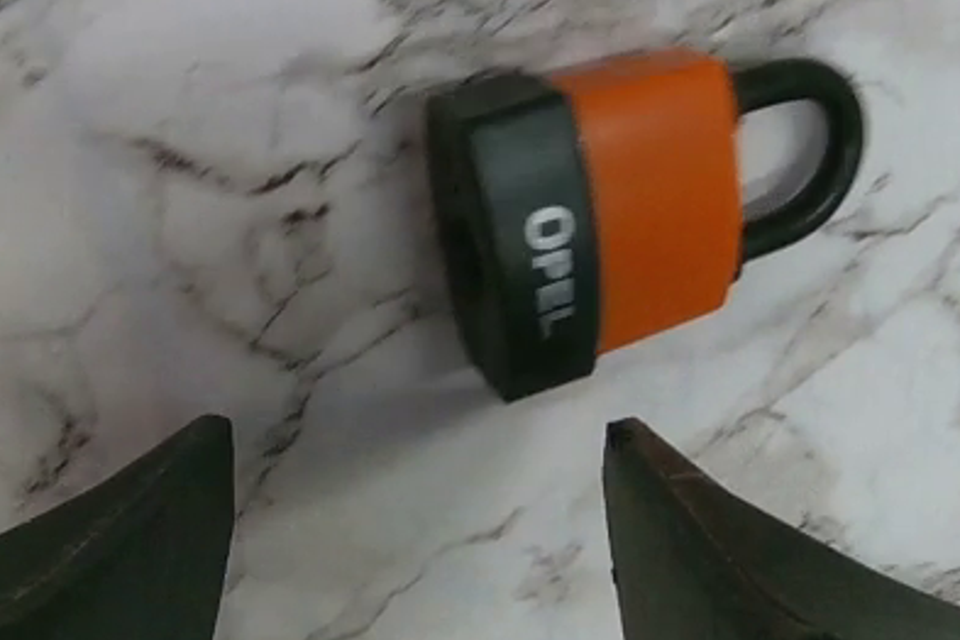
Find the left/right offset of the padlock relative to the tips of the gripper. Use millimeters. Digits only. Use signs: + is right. +23
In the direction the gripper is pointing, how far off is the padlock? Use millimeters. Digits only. 15
